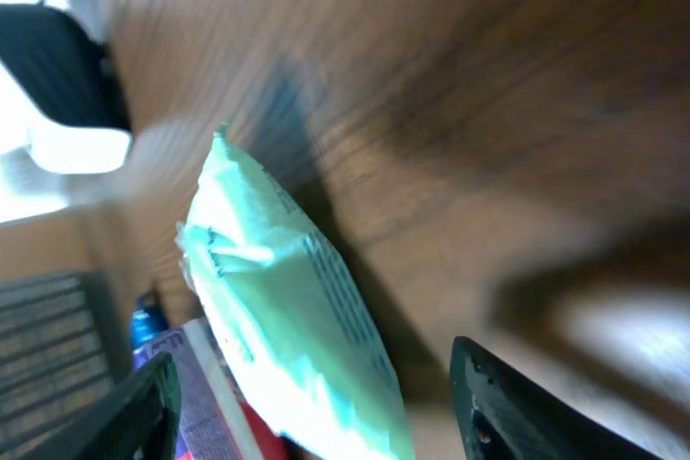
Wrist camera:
- How far off is the green packet from the hand's fingertips? Use a full sentence.
- Measured at the fingertips, my distance to the green packet is 3.8 centimetres.
